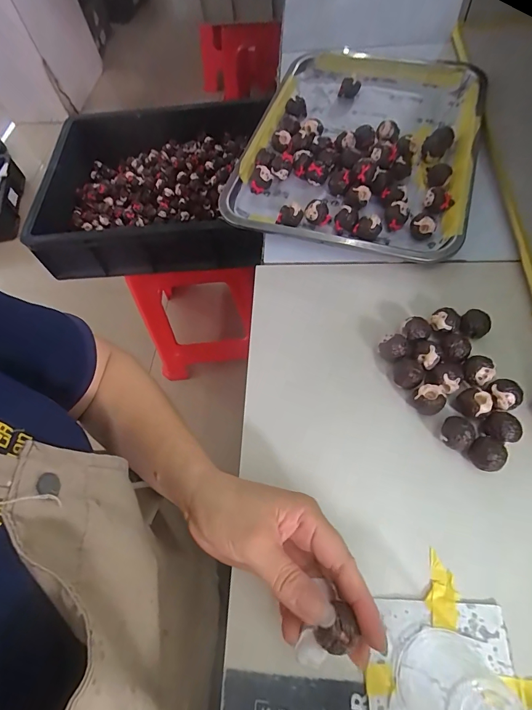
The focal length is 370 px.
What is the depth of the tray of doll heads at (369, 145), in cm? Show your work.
Edge pixels: (220, 194), (466, 232)
True size ≈ 31.4 cm
Size in pixels = √((466 − 220)² + (232 − 194)²) = 249 px
Distance = focal length × true size ÷ size in pixels = 370 × 31.4 ÷ 249 = 46.7 cm
